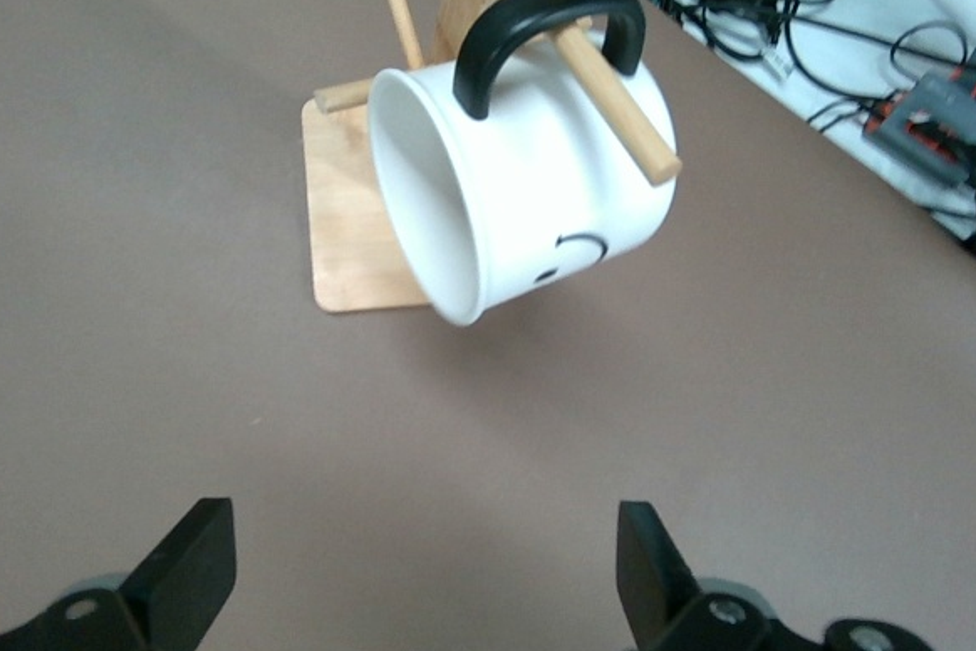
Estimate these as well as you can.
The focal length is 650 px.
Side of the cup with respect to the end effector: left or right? right
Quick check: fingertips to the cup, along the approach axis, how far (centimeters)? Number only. 5.2
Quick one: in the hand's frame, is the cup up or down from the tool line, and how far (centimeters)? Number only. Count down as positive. -9.1
